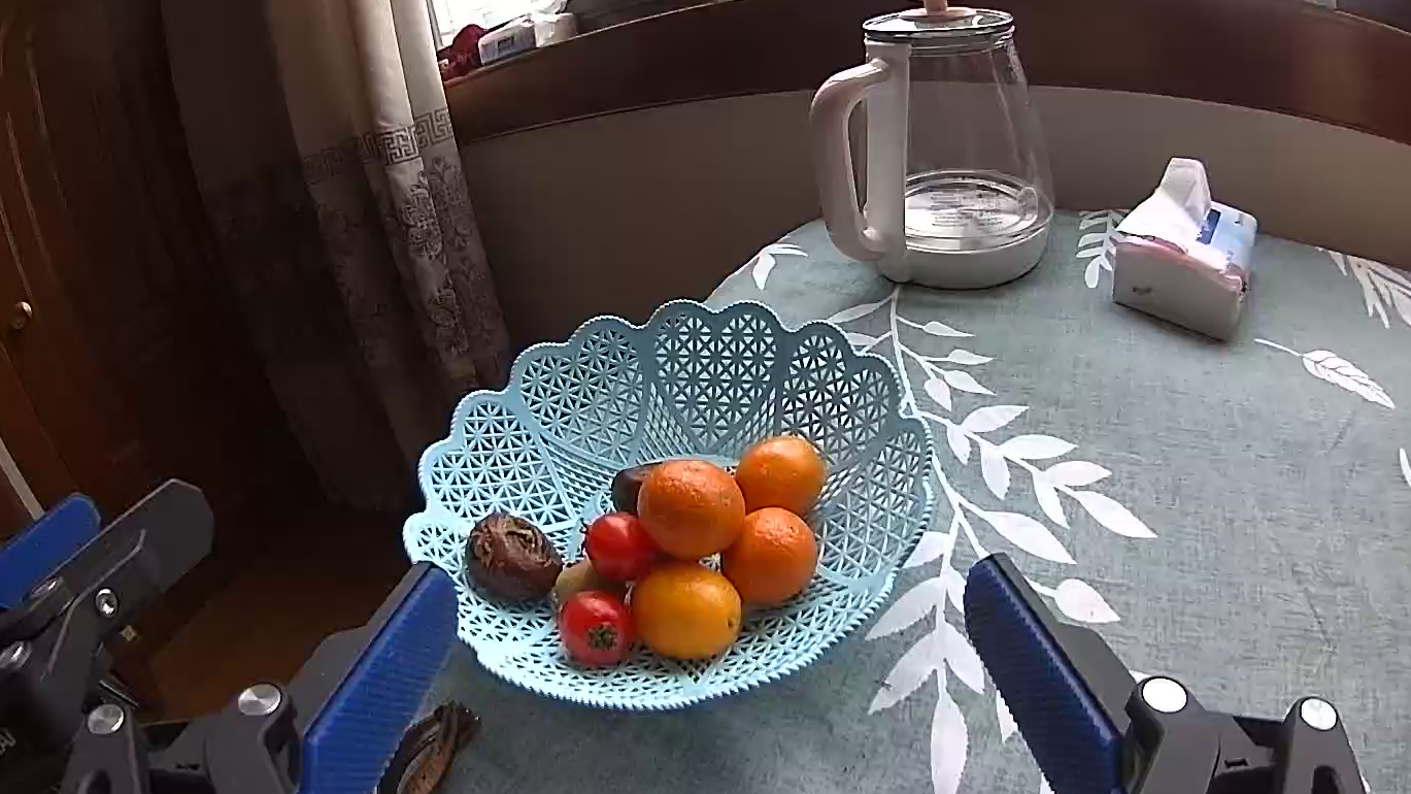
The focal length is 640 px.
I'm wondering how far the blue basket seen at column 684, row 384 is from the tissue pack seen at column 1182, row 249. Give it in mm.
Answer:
Roughly 327 mm.
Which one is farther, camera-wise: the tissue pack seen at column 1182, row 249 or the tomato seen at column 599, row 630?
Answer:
The tissue pack.
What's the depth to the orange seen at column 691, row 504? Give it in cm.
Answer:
Roughly 22.9 cm.
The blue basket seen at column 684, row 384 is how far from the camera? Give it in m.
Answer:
Roughly 0.336 m.
